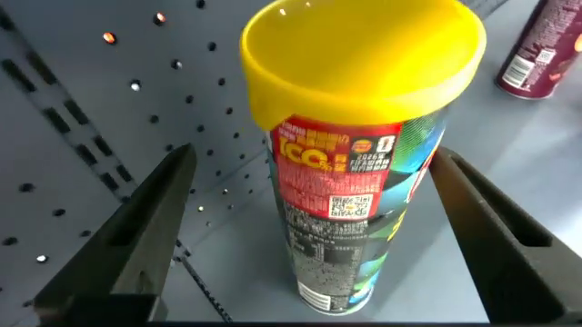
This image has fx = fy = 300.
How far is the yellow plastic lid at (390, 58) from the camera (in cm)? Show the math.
Real size ≈ 6.0 cm
Edges: (244, 67), (482, 53)
Size in the image = √((482 − 244)² + (67 − 53)²) = 238 px
Depth = focal length × real size / size in the image = 300 × 6.0 / 238 = 7.6 cm
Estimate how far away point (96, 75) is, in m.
0.15
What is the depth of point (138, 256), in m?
0.08
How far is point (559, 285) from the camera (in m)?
0.07
